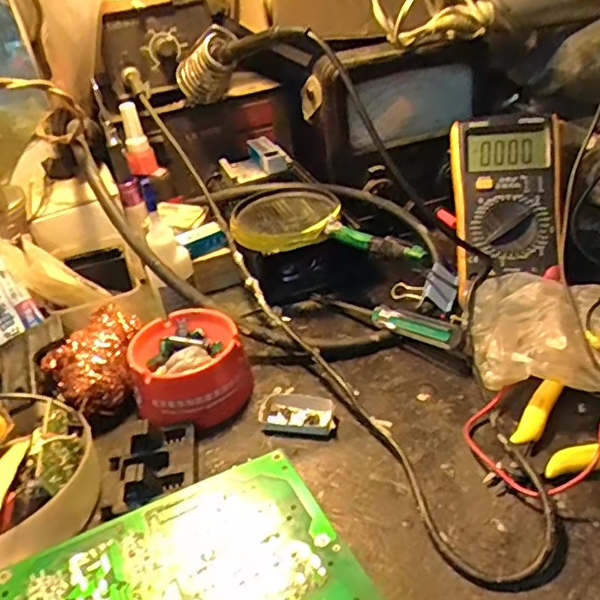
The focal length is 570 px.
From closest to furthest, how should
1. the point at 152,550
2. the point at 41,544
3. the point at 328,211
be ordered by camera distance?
1. the point at 152,550
2. the point at 41,544
3. the point at 328,211

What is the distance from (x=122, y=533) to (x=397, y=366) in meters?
0.230

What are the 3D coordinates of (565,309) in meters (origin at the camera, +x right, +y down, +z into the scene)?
(0.185, 0.007, 0.397)

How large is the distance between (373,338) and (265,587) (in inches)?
8.86

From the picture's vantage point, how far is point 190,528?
0.950ft

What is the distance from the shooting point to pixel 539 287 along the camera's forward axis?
0.417 metres

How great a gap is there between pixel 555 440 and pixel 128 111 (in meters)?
0.453

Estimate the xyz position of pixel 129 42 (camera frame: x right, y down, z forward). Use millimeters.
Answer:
(-170, -258, 570)

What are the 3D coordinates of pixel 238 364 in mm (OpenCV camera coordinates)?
(-44, 46, 408)

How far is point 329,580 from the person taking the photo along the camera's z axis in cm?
26.5

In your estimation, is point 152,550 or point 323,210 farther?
point 323,210

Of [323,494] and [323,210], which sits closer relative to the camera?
[323,494]

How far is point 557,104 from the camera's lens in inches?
23.28

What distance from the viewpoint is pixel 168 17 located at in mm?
576

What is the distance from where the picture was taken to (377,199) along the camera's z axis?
538mm

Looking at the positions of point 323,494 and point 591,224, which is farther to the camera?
point 591,224

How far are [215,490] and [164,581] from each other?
2.06 inches

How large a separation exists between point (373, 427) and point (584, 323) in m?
0.165

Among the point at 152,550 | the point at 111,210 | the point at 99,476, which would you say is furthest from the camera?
the point at 111,210

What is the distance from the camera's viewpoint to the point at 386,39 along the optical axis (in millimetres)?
525

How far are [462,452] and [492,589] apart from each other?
0.088m

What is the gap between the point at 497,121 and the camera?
0.478 m

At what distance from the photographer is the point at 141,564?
27.5 centimetres
